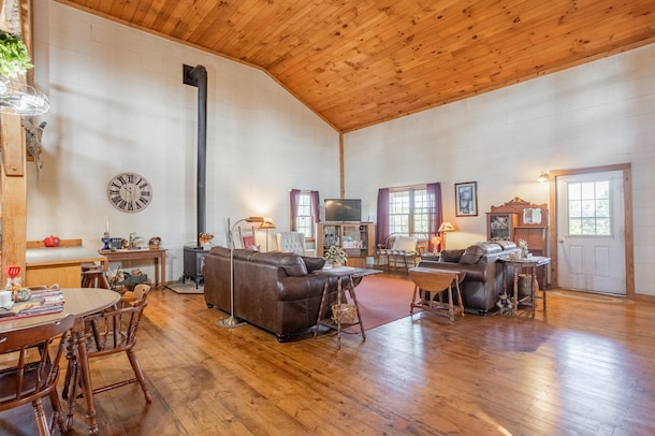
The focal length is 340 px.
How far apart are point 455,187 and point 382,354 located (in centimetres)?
515

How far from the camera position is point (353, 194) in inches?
373

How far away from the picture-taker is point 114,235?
20.0 ft

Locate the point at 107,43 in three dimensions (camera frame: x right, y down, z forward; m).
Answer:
(-3.94, -3.13, 6.10)

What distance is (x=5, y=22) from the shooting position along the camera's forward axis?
149 inches

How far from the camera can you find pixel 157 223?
655 cm

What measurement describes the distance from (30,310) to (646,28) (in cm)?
768

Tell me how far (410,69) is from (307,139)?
3.30 metres

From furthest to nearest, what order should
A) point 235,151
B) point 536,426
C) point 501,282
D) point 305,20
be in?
point 235,151 > point 305,20 > point 501,282 > point 536,426

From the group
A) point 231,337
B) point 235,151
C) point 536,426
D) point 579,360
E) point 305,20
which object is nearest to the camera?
point 536,426

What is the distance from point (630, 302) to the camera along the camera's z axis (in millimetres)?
5041

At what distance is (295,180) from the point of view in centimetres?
875

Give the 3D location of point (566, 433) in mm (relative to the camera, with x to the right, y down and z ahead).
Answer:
(1377, 1241, 1944)

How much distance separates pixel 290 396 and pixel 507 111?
256 inches

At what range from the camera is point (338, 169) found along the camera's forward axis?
9.74 meters

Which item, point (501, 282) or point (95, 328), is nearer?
point (95, 328)

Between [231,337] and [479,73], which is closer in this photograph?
[231,337]

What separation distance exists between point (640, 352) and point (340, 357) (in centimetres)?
275

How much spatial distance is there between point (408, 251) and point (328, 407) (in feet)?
19.1

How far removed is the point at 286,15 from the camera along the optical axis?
5.82m

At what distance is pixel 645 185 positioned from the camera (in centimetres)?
513

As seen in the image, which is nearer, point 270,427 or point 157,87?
point 270,427

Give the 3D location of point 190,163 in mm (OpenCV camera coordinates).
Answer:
(-2825, -1117, 7004)
